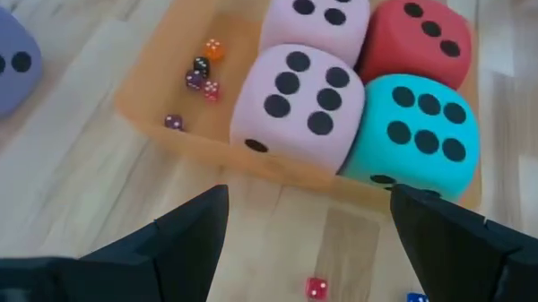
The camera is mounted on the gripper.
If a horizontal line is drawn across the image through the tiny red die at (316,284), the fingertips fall above it.
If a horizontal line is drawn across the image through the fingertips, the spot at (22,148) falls above it.
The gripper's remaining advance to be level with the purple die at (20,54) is 14.1 centimeters.
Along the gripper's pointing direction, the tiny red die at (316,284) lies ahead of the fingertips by 6.6 centimeters.
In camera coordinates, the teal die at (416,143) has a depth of 18.7 centimeters.
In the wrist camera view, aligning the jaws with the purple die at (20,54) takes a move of 22.3 centimeters left and 4.4 centimeters up.
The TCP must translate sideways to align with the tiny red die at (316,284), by 1.1 centimeters right.
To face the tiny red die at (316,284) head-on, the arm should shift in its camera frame down.
